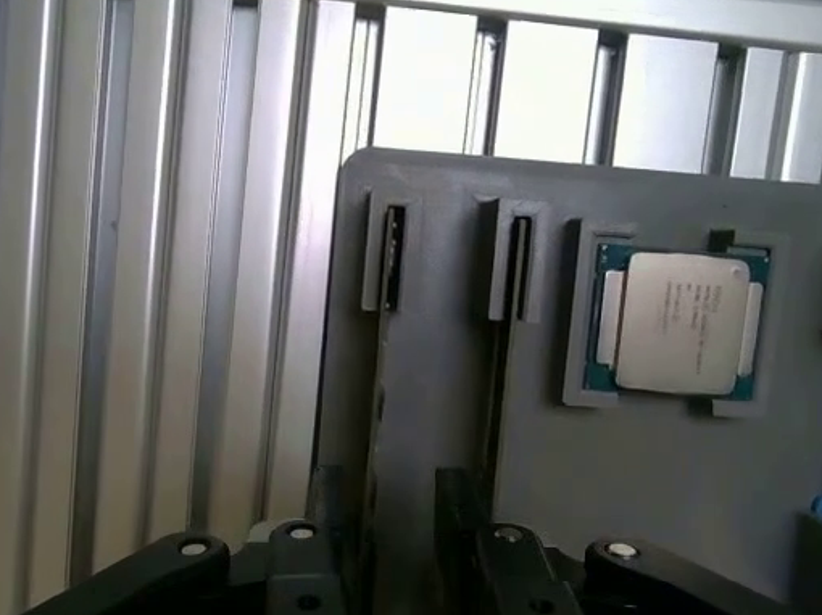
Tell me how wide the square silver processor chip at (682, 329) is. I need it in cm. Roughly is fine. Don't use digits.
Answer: four centimetres
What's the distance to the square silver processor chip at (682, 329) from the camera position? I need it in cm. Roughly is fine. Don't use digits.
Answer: nineteen centimetres
